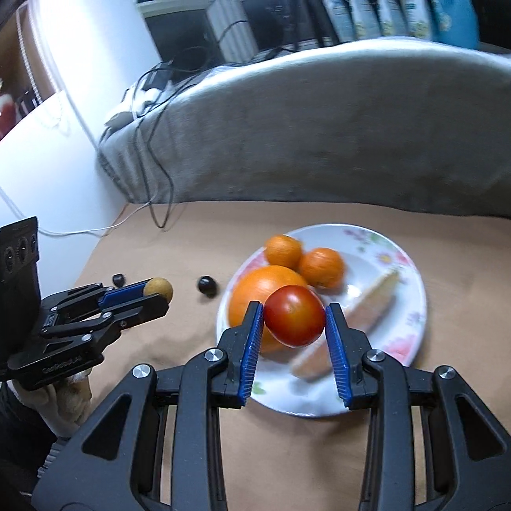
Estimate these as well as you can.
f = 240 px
The distance of the red tomato at (292, 311) from the pale fruit wedge at (312, 364) is about 6.7 cm.
In reality, the red tomato at (292, 311) is 2.9 cm wide.
From where the picture was taken, the pale fruit wedge at (312, 364) is about 15.4 cm away.
